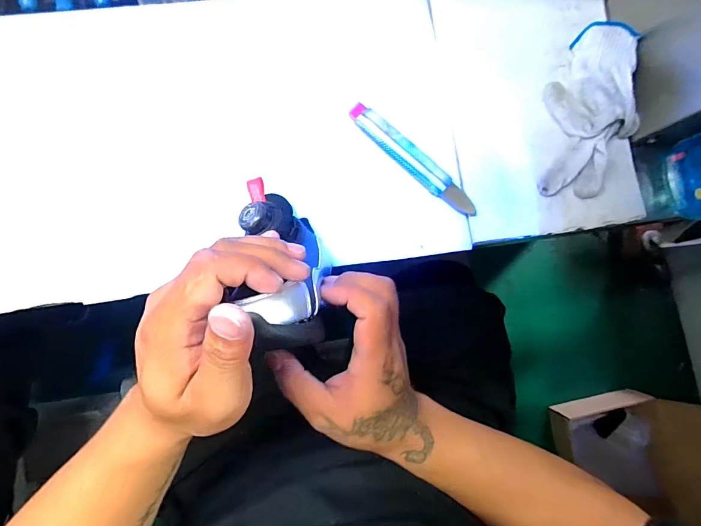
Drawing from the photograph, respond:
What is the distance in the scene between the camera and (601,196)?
0.415 metres

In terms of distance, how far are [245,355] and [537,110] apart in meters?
0.396

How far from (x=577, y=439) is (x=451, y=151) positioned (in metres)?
1.063

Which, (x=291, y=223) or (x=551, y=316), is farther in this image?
(x=551, y=316)

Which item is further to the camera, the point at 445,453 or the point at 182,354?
the point at 445,453

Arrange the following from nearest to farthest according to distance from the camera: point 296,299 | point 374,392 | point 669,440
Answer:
1. point 296,299
2. point 374,392
3. point 669,440

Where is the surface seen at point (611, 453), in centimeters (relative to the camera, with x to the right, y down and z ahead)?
(68.5, 49.9, 100.6)

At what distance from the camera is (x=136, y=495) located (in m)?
0.251

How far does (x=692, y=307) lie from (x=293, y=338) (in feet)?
4.122

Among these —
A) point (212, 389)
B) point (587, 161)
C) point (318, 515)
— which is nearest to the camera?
point (212, 389)

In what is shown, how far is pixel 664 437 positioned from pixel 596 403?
0.181 m

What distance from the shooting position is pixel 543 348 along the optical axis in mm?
1124

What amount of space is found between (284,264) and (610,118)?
37.7 cm

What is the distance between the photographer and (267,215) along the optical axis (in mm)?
290

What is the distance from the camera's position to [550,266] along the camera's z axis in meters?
1.121

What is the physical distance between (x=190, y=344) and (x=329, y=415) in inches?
4.92

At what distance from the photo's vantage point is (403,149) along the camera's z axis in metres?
0.393

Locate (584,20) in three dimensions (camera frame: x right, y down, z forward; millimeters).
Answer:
(260, -269, 426)

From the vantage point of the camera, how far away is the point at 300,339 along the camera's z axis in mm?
236

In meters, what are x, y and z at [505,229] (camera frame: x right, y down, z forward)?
(0.166, -0.036, 0.409)

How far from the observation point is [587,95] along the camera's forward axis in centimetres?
40.8

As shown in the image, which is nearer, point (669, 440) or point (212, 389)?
point (212, 389)

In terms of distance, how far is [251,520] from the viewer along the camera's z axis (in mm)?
310
